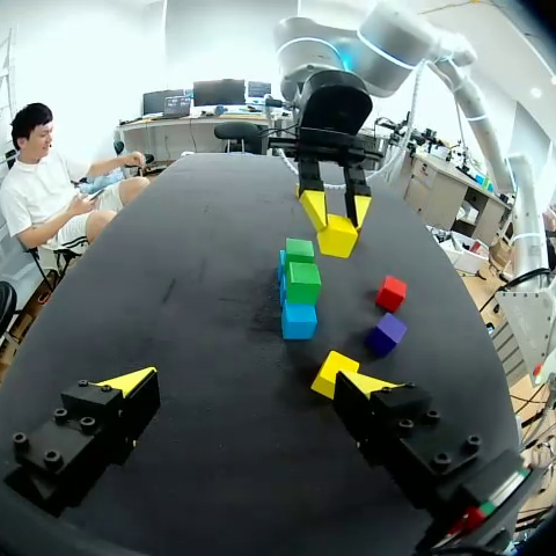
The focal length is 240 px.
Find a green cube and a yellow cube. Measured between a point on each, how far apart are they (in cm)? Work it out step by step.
Green cube: pixel (301, 277), depth ≈ 23.0 cm
Yellow cube: pixel (338, 238), depth ≈ 21.9 cm
Offset in the image plane ≈ 5.1 cm
Depth offset = 23.0 − 21.9 = 1.1 cm
Distance = √(offset in the image plane² + depth offset²) = √(5.1² + 1.1²) = 5.2 cm
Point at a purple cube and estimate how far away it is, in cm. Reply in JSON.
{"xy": [387, 335], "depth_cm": 21.6}
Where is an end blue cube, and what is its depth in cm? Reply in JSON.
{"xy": [299, 317], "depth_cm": 23.1}
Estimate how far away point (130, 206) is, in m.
0.458
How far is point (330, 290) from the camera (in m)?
0.302
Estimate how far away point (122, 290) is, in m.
0.290
